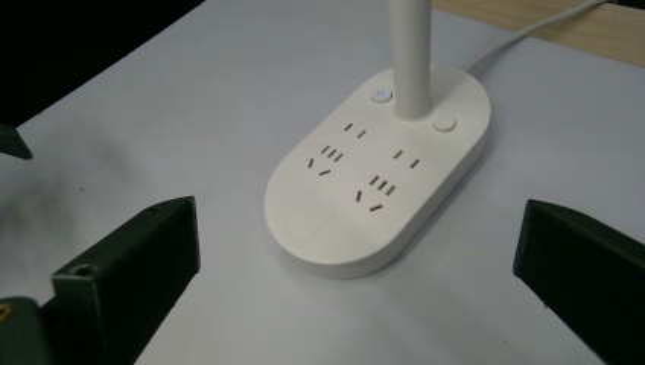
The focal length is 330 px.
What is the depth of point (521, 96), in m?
0.25
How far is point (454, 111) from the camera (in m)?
0.22
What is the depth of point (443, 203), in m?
0.22
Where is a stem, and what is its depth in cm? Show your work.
Location: (411, 52)
Edges: (393, 60), (429, 60)
Apparent size = 429 − 393 = 36 px
True size ≈ 2.1 cm
Distance from the camera = focal length × true size ÷ apparent size = 330 × 2.1 ÷ 36 = 19.2 cm
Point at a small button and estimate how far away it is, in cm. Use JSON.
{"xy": [379, 95], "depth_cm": 24.3}
